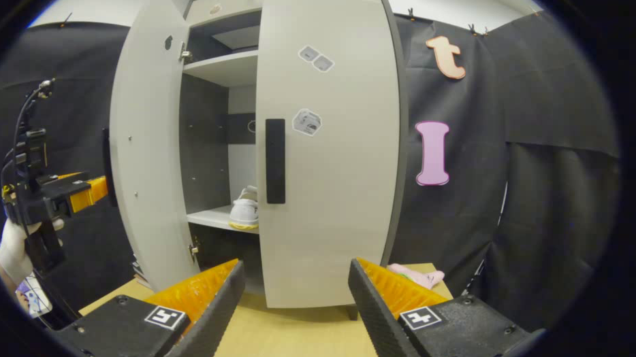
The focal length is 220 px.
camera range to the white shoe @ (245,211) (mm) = 448
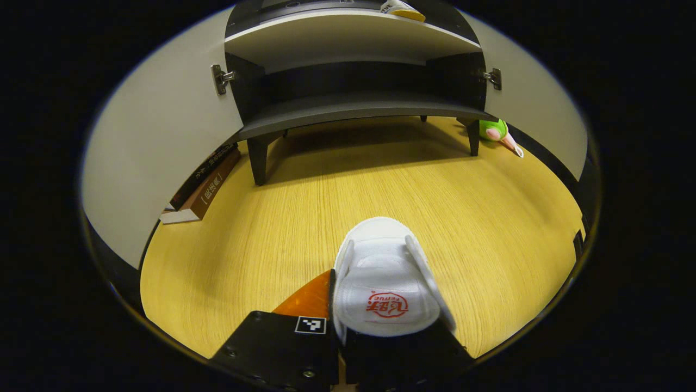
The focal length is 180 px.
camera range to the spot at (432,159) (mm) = 294
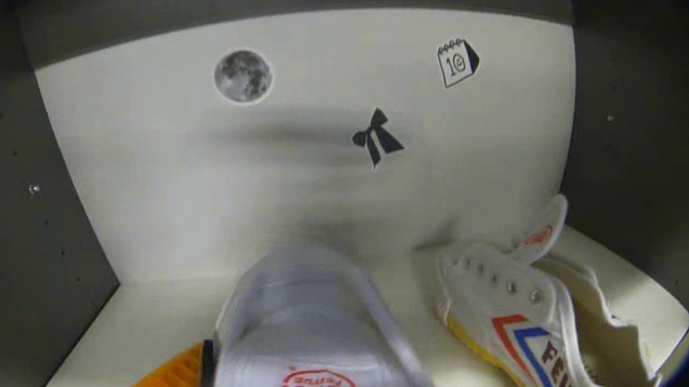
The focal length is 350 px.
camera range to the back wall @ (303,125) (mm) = 243
